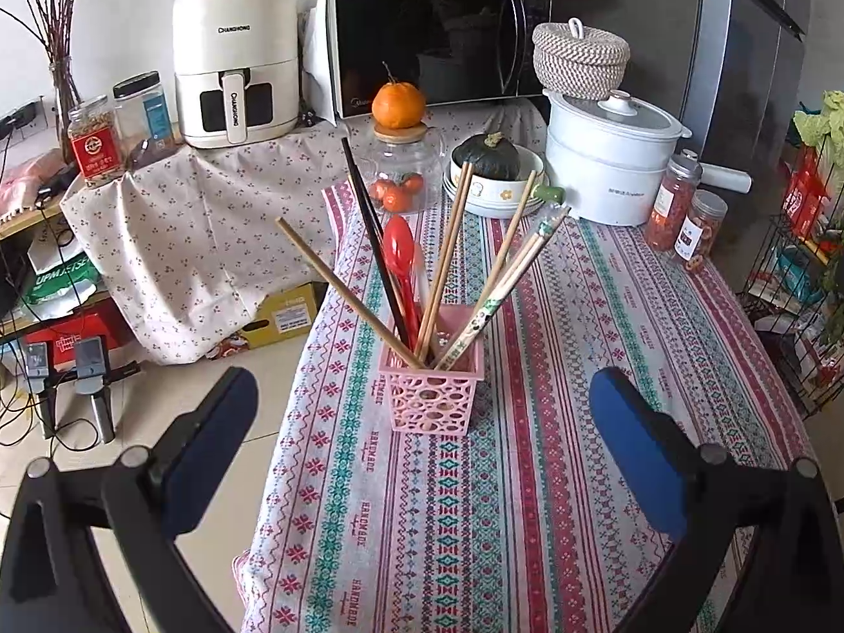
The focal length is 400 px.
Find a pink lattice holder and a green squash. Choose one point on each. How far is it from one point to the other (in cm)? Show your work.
Pink lattice holder: pixel (430, 401), depth: about 30.3 cm
Green squash: pixel (495, 156), depth: about 57.4 cm
Offset in the image plane: about 28.5 cm
Depth offset = 57.4 - 30.3 = 27.1 cm
Distance = sqrt(offset in the image plane^2 + depth offset^2) = sqrt(28.5^2 + 27.1^2) = 39.3 cm
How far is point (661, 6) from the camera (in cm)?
58.1
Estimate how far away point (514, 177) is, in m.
0.591
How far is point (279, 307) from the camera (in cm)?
75.7
